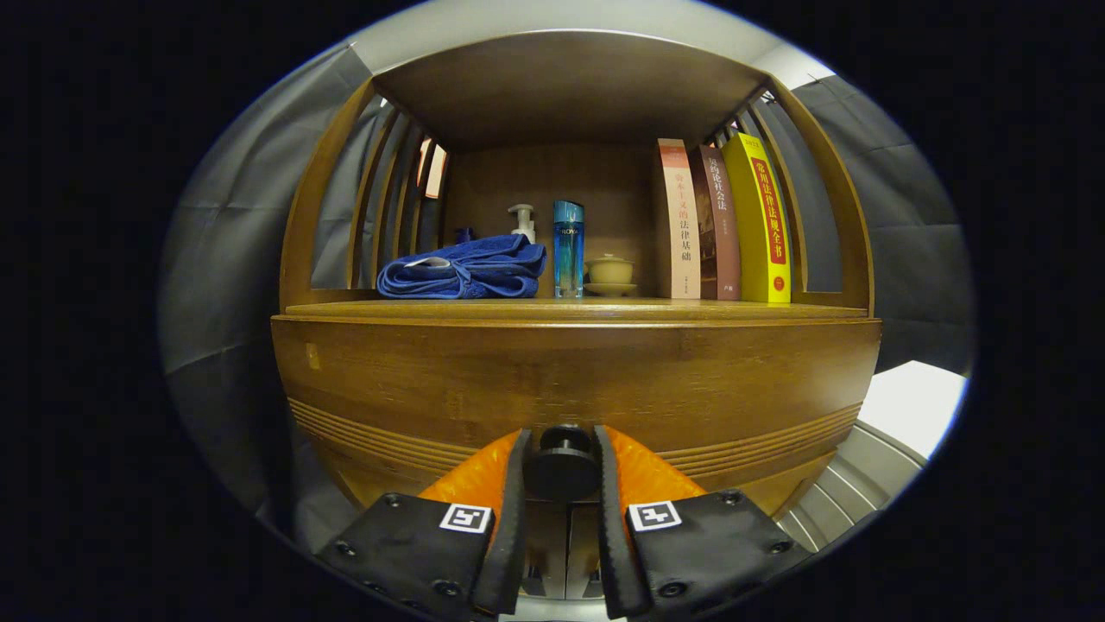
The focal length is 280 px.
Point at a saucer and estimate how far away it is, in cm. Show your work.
Location: (604, 288)
Edges: (585, 289), (632, 290)
Size in the image = sqrt((632 - 585)**2 + (290 - 289)**2) = 47 px
Real size ~ 7.6 cm
Depth = focal length * real size / size in the image = 280 * 7.6 / 47 = 45.3 cm
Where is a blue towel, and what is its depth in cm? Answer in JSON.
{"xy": [493, 266], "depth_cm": 26.8}
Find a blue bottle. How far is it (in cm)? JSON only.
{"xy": [565, 210], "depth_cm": 43.7}
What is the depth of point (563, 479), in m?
0.112
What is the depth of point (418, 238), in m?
0.429
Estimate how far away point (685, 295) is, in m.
0.337
